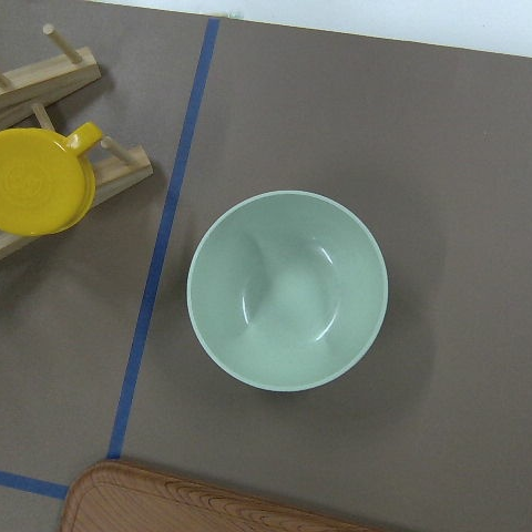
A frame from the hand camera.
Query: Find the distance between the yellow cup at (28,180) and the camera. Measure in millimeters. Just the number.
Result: 318
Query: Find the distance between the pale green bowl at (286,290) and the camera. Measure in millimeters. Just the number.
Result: 390
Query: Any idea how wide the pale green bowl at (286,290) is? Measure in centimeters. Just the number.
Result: 13.2
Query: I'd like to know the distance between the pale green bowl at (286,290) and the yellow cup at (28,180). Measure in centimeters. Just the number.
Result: 18.6
